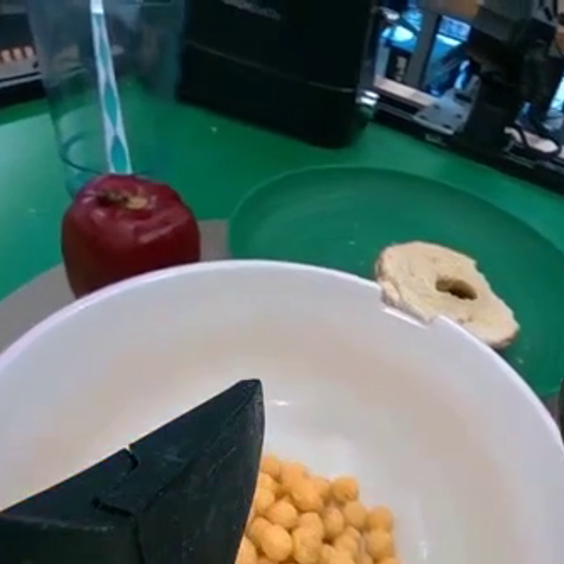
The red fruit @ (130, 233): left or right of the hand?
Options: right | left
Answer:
left
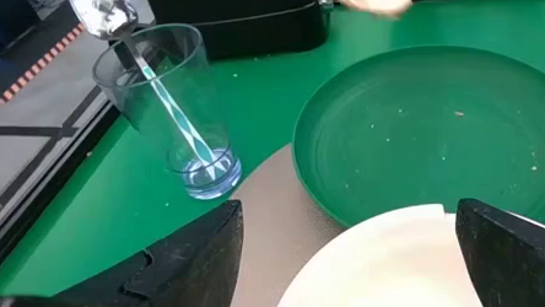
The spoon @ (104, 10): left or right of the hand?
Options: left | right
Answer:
left
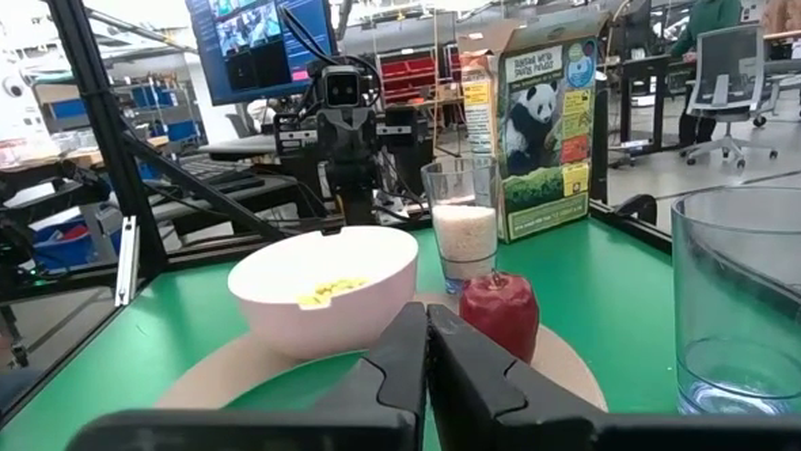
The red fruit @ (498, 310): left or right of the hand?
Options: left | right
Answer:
right
